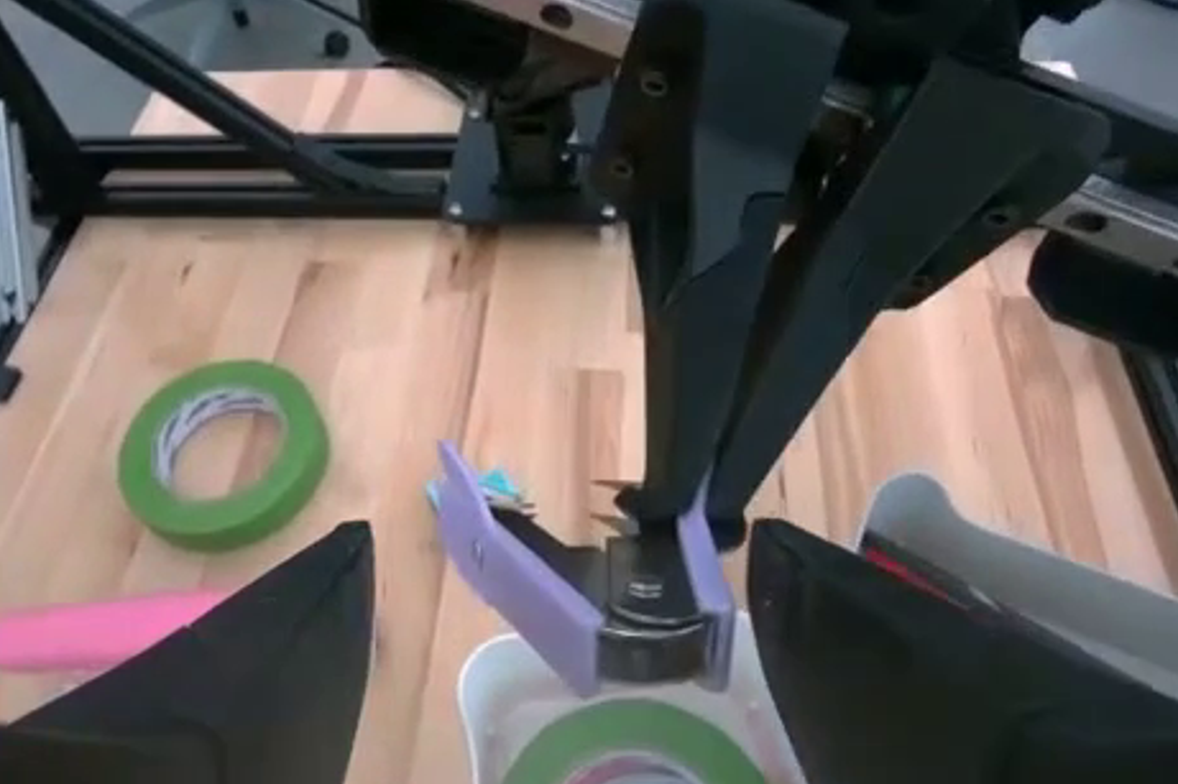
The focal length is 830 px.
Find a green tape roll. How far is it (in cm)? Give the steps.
Location: (210, 524)
Opposite edges: (127, 504), (315, 410)
Apparent size = sqrt((315 - 127)**2 + (504 - 410)**2) = 210 px
Physical size ~ 11.8 cm
Depth = focal length * physical size / apparent size = 830 * 11.8 / 210 = 46.6 cm
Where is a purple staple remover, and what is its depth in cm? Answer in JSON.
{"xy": [619, 609], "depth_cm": 9.8}
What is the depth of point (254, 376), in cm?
51.7
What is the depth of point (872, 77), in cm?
14.0
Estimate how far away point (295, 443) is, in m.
0.485
